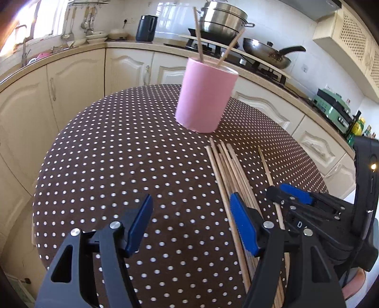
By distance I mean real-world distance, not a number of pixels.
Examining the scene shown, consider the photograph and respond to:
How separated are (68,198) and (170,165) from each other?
0.416ft

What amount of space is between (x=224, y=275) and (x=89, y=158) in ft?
0.64

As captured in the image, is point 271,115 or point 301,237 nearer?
point 301,237

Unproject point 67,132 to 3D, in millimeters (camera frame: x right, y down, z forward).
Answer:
(-188, -39, 162)

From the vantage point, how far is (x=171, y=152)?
0.19 meters

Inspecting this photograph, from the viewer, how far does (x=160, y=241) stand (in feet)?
0.37

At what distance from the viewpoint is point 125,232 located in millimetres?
67

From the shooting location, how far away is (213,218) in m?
0.14

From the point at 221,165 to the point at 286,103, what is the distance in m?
0.57

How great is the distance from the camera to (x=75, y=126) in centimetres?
17.5

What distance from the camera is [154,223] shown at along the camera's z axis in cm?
12.2

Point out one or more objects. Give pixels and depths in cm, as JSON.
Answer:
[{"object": "dotted brown bench", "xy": [99, 165], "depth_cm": 14.6}]

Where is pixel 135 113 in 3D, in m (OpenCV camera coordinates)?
(-0.096, -0.079, 0.233)

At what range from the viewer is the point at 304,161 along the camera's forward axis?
282 millimetres

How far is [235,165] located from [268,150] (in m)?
0.12

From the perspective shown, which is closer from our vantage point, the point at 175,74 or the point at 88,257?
the point at 88,257

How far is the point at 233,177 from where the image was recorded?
0.18 metres

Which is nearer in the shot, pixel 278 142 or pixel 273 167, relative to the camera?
pixel 273 167
